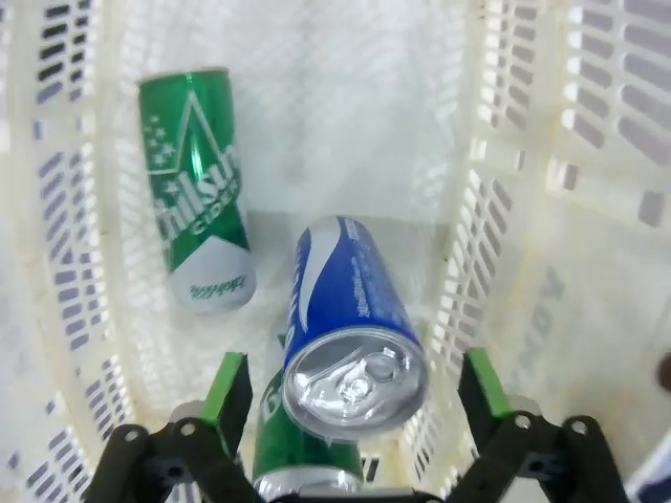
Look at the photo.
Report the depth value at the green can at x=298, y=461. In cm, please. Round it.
14 cm.
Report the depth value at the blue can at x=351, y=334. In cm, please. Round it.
12 cm.
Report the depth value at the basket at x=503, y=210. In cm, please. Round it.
17 cm.
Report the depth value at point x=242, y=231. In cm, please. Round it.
20 cm.
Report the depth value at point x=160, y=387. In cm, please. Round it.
28 cm.
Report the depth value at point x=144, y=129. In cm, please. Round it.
17 cm.
